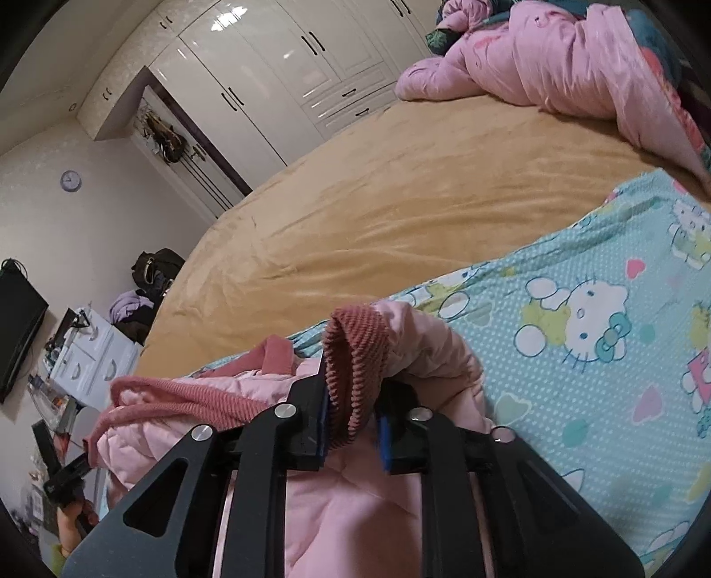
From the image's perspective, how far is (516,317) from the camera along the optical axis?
8.59 inches

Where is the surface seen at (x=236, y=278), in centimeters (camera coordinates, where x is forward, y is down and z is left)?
(64.4, -3.7, 29.5)

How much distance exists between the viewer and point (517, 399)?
17.7cm

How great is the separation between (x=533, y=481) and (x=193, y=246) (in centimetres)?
321.5

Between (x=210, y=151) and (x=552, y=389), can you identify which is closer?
(x=552, y=389)

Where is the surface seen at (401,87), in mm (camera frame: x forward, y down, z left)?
(971, -933, -219)

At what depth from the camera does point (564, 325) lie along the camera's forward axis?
18.5cm

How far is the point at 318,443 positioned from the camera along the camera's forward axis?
0.066 m

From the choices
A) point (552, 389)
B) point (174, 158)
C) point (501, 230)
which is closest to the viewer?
point (552, 389)

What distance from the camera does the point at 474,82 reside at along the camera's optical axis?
64.0 cm

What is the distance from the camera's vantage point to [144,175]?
2170mm

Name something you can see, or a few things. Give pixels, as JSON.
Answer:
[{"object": "jacket", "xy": [356, 503]}]

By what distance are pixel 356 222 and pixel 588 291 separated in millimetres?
396

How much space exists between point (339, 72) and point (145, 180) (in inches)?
91.25

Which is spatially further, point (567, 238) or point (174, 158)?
point (174, 158)

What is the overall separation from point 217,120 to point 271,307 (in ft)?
7.312

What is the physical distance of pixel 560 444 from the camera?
133 mm

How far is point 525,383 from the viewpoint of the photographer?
0.180m
